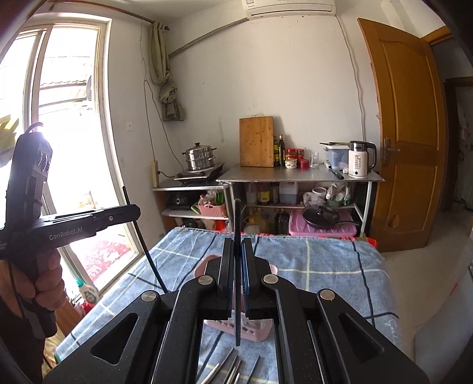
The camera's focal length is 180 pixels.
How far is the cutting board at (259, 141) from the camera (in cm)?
158.3
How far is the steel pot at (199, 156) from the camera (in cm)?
151.7
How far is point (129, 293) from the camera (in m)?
0.415
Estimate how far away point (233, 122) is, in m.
1.572
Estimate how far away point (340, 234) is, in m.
1.128
